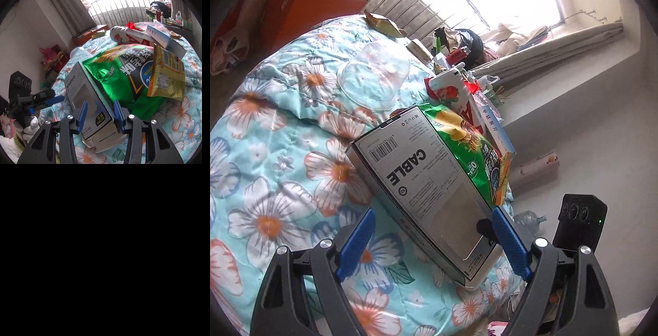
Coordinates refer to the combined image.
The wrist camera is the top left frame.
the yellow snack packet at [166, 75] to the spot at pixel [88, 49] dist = 33.6cm.
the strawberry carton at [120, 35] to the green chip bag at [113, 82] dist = 17.5cm.
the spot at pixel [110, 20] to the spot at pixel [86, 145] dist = 247.7cm.
